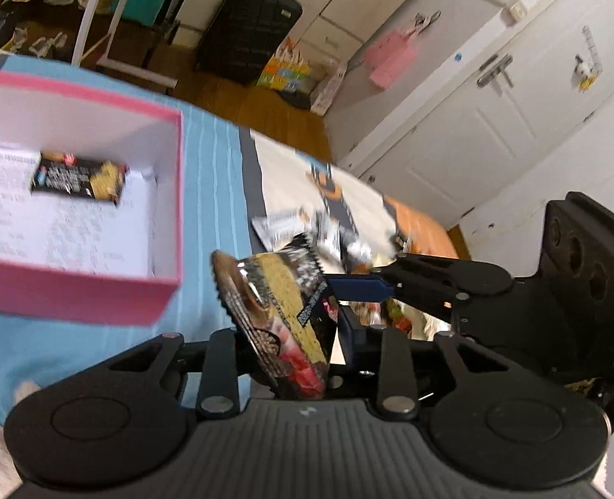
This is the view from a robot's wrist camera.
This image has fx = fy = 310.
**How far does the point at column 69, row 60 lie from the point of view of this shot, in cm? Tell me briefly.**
It's 80 cm away.

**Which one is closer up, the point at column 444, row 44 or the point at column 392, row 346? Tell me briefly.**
Closer: the point at column 392, row 346

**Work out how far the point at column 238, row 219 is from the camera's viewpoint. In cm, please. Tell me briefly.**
Its depth is about 41 cm.

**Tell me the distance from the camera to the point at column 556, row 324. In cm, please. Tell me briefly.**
That's 11 cm.

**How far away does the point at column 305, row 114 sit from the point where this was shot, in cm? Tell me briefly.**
It's 169 cm away.

